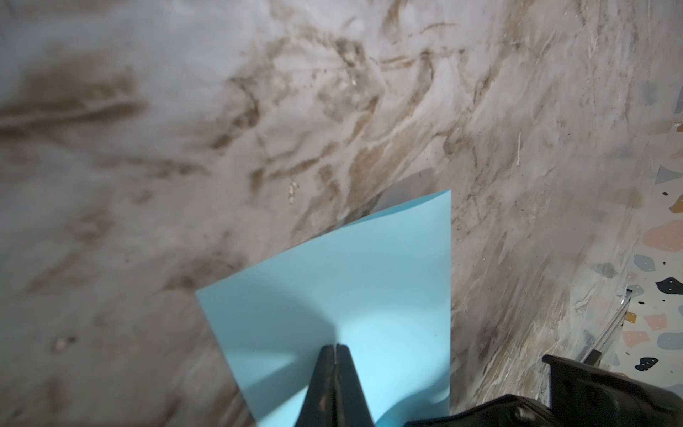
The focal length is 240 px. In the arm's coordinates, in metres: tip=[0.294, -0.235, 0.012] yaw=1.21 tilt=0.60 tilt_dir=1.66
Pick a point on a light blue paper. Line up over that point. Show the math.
Light blue paper: pixel (356, 288)
Going straight down, the gripper lands at: (329, 357)
Offset right in the image ≈ 0.011 m
Offset up in the image ≈ 0.025 m
Image right, in the arm's axes = (cos(yaw), sin(yaw)) = (cos(1.21), sin(1.21)) = (0.353, 0.936)
Image up, in the arm's axes = (-sin(yaw), cos(yaw)) = (-0.936, 0.353)
Move = offset right × image right + offset up × image up = 0.011 × (0.353, 0.936) + 0.025 × (-0.936, 0.353) = (-0.020, 0.019) m
Target = tip + move = (0.294, -0.235) + (-0.020, 0.019) = (0.274, -0.216) m
Distance to move = √((-0.020)² + 0.019²) = 0.028 m
Lined up before moving (within 0.02 m)? 0.028 ≥ 0.02, so no
